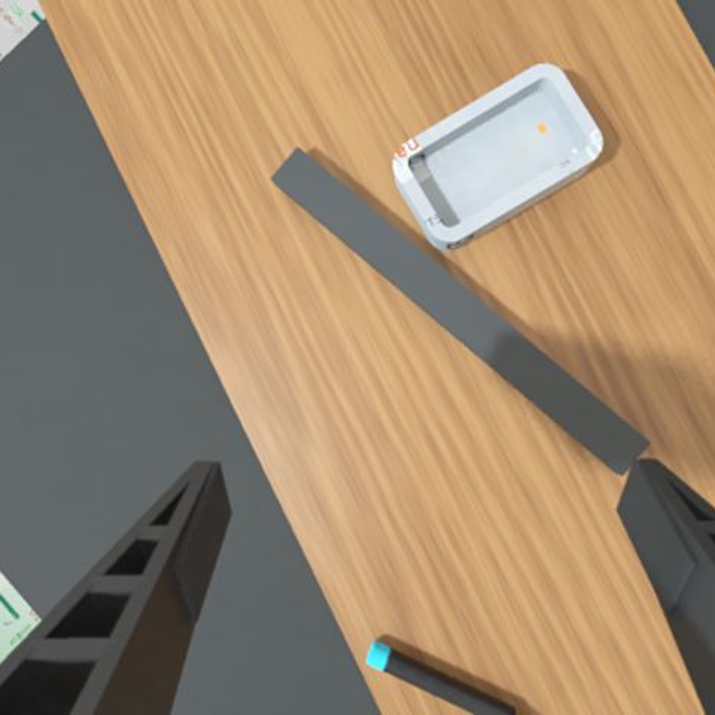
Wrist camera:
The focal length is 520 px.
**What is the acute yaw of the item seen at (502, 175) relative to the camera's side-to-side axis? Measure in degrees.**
30

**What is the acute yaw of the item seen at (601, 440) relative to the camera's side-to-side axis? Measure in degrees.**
41

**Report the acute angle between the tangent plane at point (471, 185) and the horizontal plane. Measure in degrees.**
0

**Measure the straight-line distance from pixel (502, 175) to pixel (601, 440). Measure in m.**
0.127

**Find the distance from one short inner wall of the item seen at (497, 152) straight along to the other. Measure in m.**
0.073

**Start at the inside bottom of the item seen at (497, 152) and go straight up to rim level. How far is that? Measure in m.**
0.011

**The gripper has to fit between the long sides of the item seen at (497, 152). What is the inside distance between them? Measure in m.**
0.037

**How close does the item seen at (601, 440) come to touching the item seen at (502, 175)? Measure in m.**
0.007

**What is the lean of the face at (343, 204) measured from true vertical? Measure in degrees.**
90

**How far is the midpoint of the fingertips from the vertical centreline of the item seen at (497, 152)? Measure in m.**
0.129

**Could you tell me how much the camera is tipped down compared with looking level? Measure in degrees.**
82

